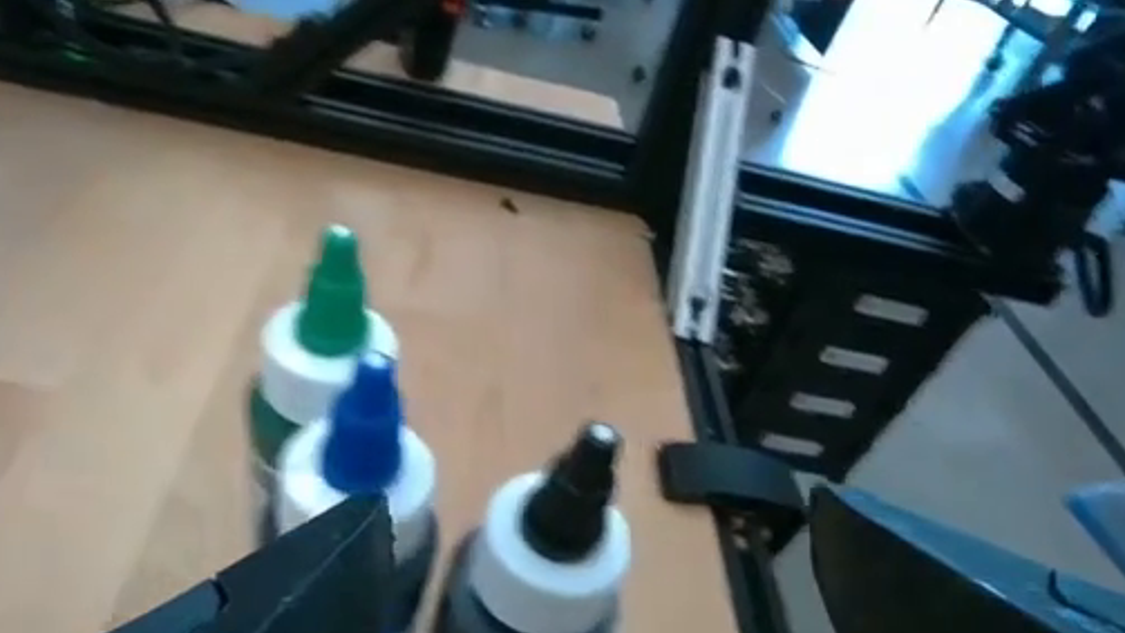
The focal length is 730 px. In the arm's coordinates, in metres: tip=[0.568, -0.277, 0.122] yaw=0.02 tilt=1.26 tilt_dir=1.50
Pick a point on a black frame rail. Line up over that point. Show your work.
Black frame rail: pixel (667, 130)
Where the gripper would land: (568, 561)
Offset right in the picture ≈ 0.078 m
Offset up in the picture ≈ 0.323 m
Picture right, in the arm's axes = (cos(yaw), sin(yaw)) = (cos(0.02), sin(0.02)) = (1.000, 0.020)
Picture up, in the arm's axes = (-sin(yaw), cos(yaw)) = (-0.020, 1.000)
Move = offset right × picture right + offset up × picture up = 0.078 × (1.000, 0.020) + 0.323 × (-0.020, 1.000) = (0.072, 0.325) m
New position = tip + move = (0.568, -0.277) + (0.072, 0.325) = (0.640, 0.048) m
Length of the move = √(0.072² + 0.325²) = 0.333 m
Lined up before moving (within 0.02 m)? 0.333 ≥ 0.02, so no
